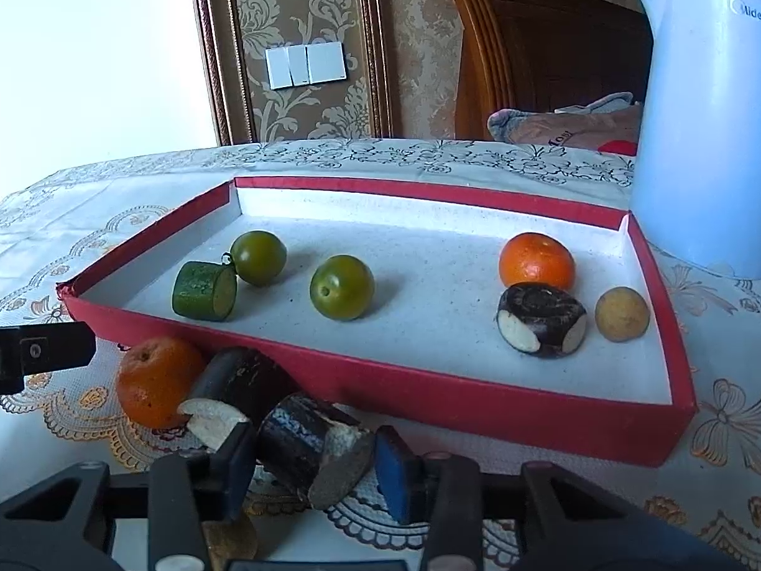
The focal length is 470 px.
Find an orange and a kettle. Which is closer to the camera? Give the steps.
Orange: pixel (155, 378), depth ≈ 18.4 cm
Kettle: pixel (697, 176), depth ≈ 23.6 cm
Comparison: 18.4 < 23.6
Closer: orange
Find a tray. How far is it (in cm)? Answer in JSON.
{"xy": [441, 269], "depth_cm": 27.9}
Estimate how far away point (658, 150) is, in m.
0.264
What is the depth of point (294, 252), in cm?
32.1
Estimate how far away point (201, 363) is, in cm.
19.6
